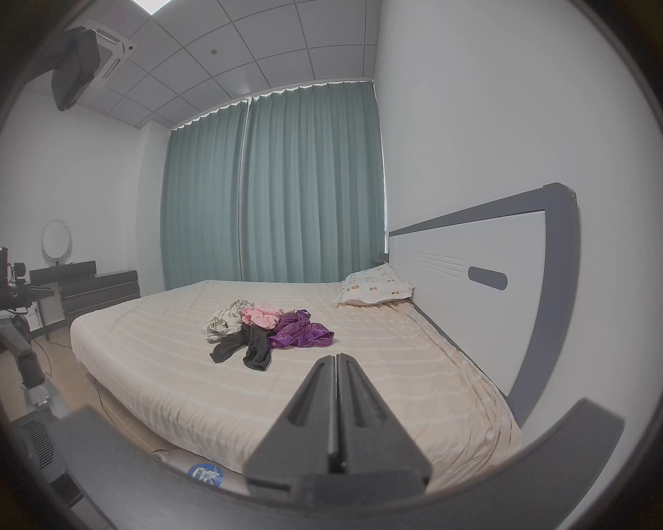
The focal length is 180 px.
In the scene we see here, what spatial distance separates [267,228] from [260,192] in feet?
1.473

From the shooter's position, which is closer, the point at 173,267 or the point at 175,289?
the point at 175,289

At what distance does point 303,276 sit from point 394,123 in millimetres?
1759

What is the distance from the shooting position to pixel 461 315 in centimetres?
47.1

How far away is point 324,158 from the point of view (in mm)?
1845

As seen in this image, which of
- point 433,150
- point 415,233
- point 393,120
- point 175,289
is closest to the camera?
point 433,150

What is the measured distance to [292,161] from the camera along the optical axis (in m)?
1.882

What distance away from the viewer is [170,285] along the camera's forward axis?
91.00 inches

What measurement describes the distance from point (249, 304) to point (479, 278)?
0.854 metres

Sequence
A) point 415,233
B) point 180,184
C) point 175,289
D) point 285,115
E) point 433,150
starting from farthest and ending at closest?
point 180,184 → point 285,115 → point 175,289 → point 415,233 → point 433,150

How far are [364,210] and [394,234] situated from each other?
2.162 feet

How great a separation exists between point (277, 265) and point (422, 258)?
164.2cm

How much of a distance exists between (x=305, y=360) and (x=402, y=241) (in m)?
0.954

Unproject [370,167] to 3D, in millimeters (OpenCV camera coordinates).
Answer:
(437, -1090, 1819)

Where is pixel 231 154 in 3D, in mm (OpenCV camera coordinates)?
(-1311, -1456, 1935)

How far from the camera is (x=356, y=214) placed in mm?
1914

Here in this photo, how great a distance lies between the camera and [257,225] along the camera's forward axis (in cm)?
202.0

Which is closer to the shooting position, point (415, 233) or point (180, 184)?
point (415, 233)

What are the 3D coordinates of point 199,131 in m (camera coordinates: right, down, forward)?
(-2.006, -2.048, 1.930)

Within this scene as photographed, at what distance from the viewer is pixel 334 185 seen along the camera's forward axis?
187.9cm

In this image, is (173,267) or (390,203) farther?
(173,267)

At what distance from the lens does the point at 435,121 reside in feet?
1.808

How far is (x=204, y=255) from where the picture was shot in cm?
215.8
